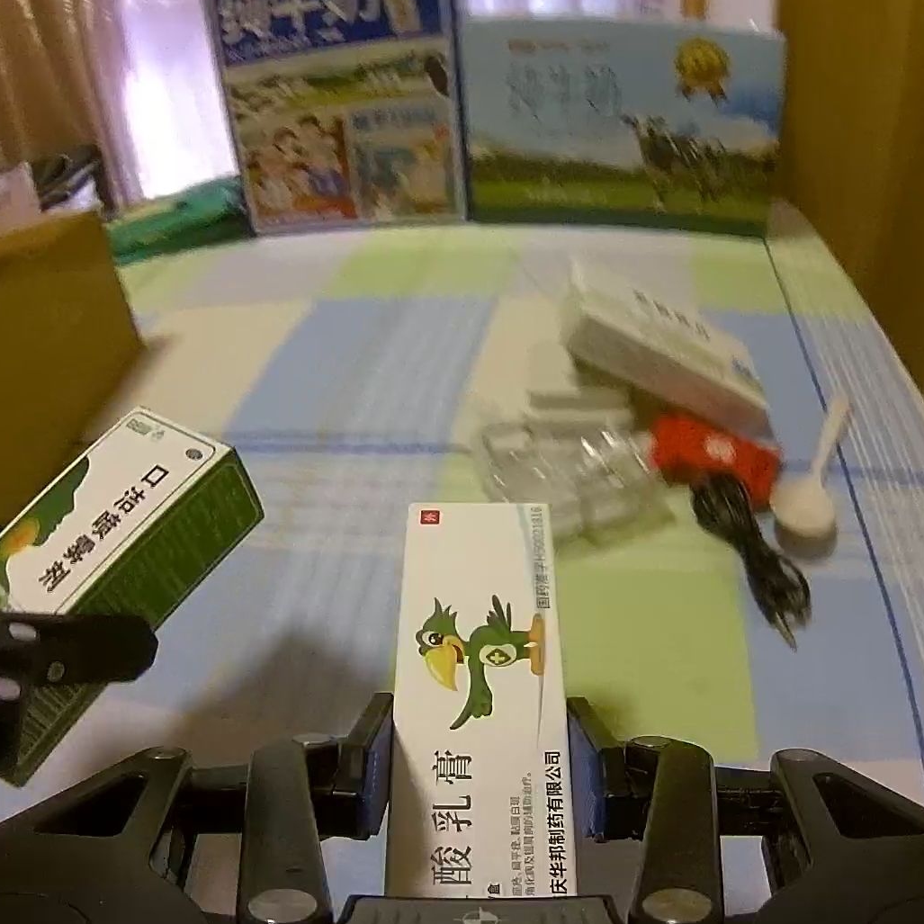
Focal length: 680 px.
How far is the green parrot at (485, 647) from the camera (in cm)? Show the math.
Physical size ≈ 2.6 cm
Edge pixels: (429, 671), (543, 624)
Size in pixels = √((543 − 429)² + (671 − 624)²) = 123 px
Depth = focal length × physical size / size in pixels = 680 × 2.6 / 123 = 14.4 cm
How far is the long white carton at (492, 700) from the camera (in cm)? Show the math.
Physical size ≈ 3.4 cm
Edge pixels: (394, 700), (564, 700)
Size in pixels = 564 − 394 = 170 px
Depth = focal length × physical size / size in pixels = 680 × 3.4 / 170 = 13.6 cm
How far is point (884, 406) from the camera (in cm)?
37.3
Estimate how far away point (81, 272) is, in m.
0.38
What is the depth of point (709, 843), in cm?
6.8
